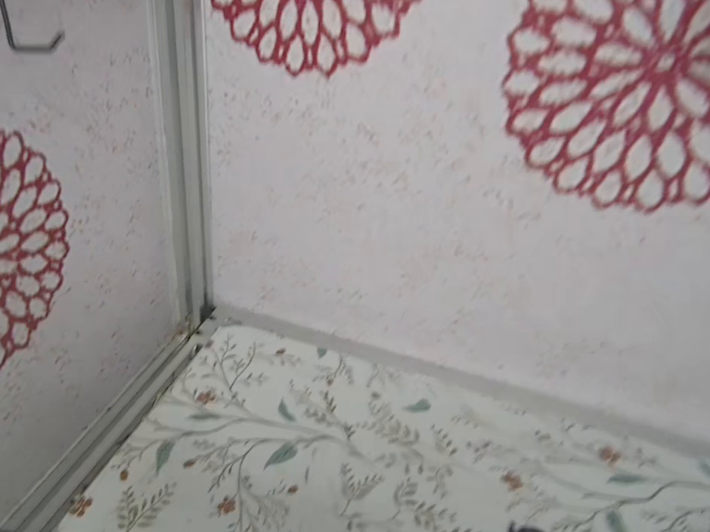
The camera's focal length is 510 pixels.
From where this photo was taken, how far away is the point at (633, 477) (centimeters)?
=> 44.3 centimetres
Work out how far the point at (491, 23) is from the camera's viewpoint. In centimeters, please.
=> 40.8 centimetres
distance camera the point at (569, 271)
In centimeters, please.
=> 47.9 centimetres
